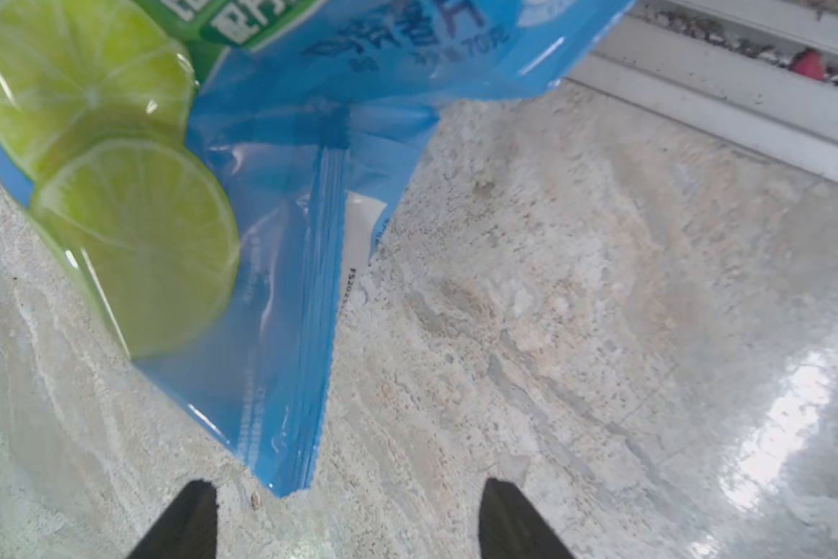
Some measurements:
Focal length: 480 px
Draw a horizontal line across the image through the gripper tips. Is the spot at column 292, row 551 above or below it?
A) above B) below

B) below

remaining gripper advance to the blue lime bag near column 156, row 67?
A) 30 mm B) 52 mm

A) 30 mm

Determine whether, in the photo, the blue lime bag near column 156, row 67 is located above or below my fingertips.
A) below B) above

B) above

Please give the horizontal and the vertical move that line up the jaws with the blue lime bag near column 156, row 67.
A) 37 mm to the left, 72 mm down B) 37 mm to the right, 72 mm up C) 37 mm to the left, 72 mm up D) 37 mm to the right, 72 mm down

C) 37 mm to the left, 72 mm up

